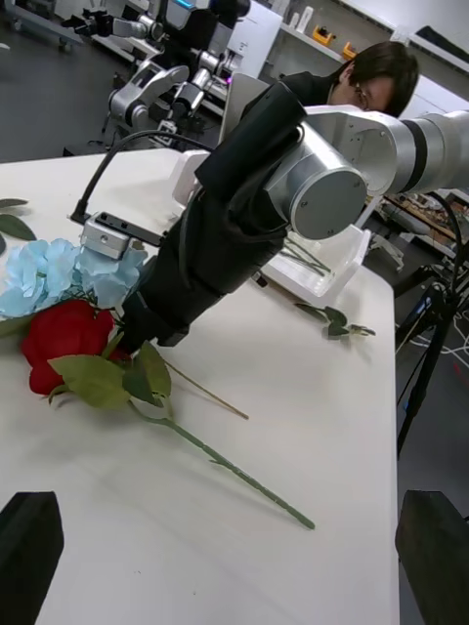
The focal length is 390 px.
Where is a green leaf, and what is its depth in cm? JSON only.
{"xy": [95, 381], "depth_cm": 32.0}
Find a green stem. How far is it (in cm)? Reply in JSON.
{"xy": [173, 426], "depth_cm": 37.4}
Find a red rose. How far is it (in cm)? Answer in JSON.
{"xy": [75, 326], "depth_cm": 32.2}
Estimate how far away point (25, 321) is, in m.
0.35
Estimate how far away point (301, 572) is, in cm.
32.0
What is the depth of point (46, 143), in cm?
262.5
